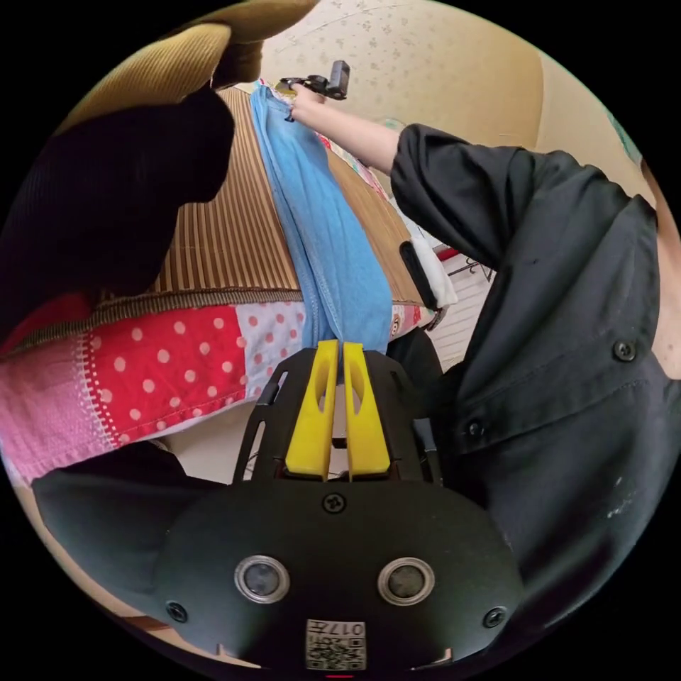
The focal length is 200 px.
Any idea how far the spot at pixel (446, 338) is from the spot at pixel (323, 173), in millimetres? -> My estimate is 2677 mm.
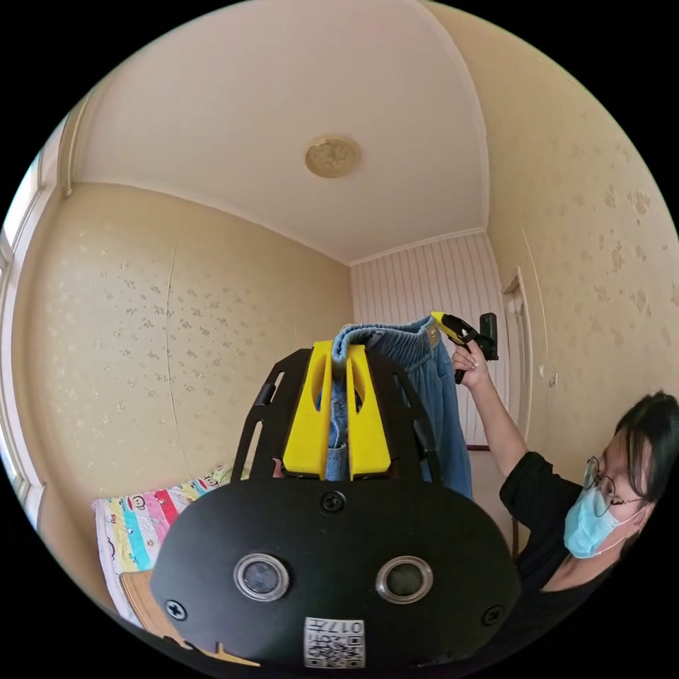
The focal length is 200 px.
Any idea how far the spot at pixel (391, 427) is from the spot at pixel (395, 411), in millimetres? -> My estimate is 8 mm.
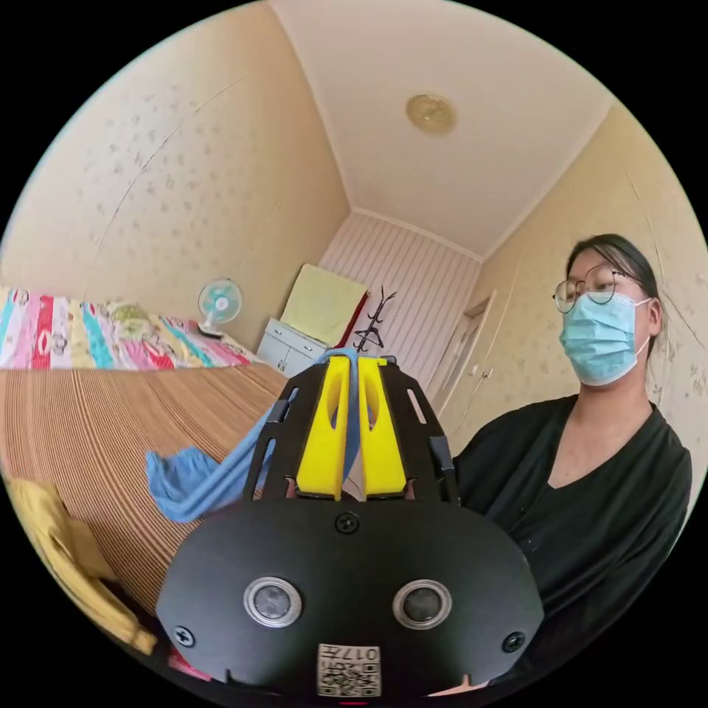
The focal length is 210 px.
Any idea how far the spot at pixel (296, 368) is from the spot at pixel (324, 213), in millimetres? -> My estimate is 1974 mm.
